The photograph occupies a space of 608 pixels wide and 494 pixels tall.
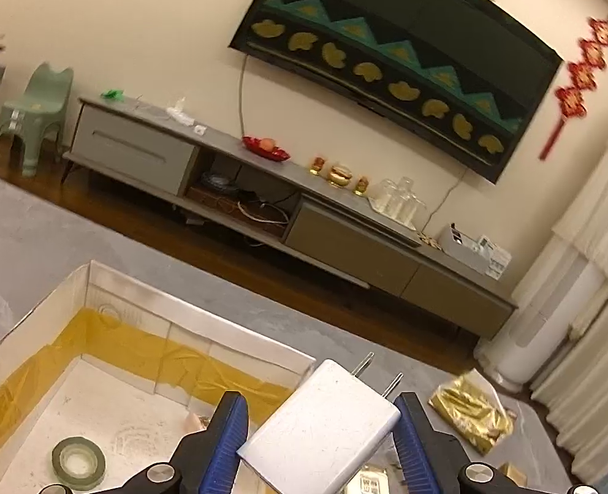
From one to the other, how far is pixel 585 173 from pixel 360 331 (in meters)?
1.623

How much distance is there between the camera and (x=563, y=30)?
1.449 metres

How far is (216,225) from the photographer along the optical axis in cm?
186.8

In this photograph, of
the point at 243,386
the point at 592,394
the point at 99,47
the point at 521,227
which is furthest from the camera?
the point at 521,227

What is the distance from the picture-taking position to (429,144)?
5.736 ft

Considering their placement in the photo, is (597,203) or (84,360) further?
(597,203)

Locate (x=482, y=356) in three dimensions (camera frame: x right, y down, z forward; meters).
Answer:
(0.961, 0.564, 1.799)

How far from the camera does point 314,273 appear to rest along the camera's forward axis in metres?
1.878

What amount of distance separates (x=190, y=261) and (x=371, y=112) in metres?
1.067

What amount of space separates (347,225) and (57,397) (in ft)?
4.395

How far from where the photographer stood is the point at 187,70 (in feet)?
5.389

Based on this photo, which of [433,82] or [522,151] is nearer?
[433,82]

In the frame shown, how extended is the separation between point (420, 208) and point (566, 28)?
1412mm

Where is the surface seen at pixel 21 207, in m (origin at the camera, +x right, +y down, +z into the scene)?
(-0.479, -0.087, 0.510)

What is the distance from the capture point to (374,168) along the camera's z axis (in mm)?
1812

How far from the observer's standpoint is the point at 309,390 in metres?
0.105

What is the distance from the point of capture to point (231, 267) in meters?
1.597

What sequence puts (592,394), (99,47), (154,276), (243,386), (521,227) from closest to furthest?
(243,386)
(154,276)
(592,394)
(99,47)
(521,227)

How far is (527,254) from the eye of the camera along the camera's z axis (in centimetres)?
191.8

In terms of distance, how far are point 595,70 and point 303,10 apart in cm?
163.4

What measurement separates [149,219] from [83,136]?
1.706 feet

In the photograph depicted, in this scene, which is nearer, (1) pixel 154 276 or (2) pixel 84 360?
(2) pixel 84 360

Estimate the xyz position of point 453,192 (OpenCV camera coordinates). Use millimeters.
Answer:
(764, -301, 1829)
